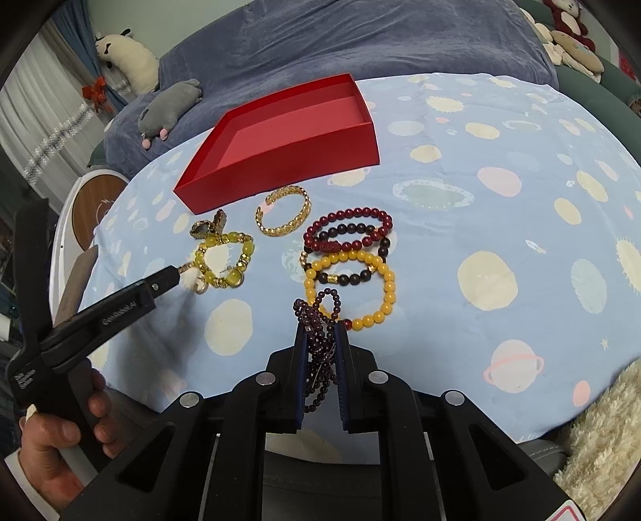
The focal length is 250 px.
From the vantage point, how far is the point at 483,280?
0.146 metres

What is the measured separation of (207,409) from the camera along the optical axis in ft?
0.207

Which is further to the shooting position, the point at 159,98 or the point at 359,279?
the point at 159,98

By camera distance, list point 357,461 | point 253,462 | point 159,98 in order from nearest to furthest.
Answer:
point 253,462 → point 357,461 → point 159,98

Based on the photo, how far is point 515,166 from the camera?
186mm

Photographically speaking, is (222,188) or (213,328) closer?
(213,328)

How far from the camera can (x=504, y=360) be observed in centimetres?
11.4

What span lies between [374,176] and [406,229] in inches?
2.91

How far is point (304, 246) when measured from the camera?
20.5 cm

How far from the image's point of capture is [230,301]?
0.660 feet

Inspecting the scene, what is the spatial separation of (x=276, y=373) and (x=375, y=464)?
0.097 m

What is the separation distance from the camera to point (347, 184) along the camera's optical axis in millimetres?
234

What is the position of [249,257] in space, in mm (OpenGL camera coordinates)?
(-66, 11, -220)

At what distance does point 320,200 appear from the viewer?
233 mm

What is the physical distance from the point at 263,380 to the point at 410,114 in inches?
14.12

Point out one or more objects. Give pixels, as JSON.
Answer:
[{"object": "orange bead bracelet", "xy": [353, 289]}, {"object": "dark purple bead strand", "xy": [317, 321]}]

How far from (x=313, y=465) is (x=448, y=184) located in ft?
0.811

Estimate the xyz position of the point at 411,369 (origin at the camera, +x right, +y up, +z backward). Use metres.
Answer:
(0.054, -0.060, -0.134)
